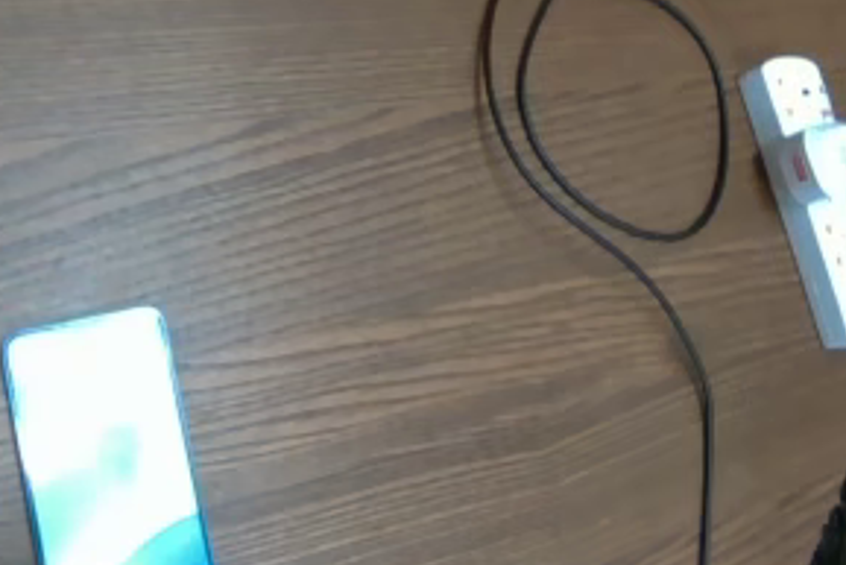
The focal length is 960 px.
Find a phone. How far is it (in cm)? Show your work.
Position in the image: (100, 434)
Edges: (30, 511), (194, 478)
Apparent size = √((194 - 30)² + (511 - 478)²) = 167 px
Real size ≈ 7.4 cm
Depth = focal length × real size / apparent size = 960 × 7.4 / 167 = 42.5 cm
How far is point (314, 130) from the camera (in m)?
0.538
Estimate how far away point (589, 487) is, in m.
0.557
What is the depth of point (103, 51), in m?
0.498
